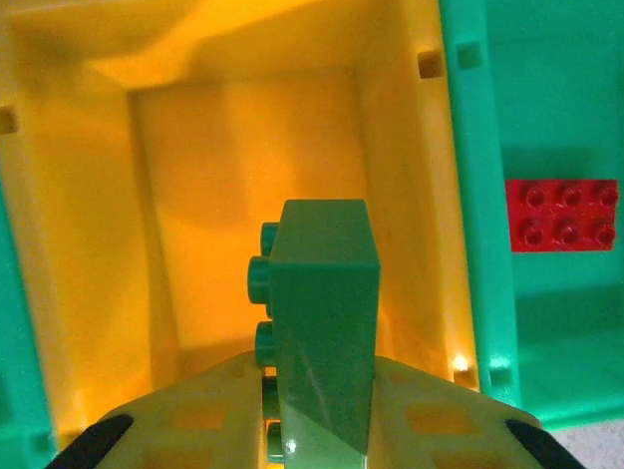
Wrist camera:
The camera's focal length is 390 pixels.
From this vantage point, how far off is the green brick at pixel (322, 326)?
Roughly 73mm

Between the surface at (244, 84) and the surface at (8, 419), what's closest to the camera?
The surface at (8, 419)

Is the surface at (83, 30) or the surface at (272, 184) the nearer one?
The surface at (83, 30)

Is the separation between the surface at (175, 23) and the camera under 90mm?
No

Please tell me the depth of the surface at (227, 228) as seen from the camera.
Roughly 177mm

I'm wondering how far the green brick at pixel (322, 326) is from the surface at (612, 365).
Roughly 165mm

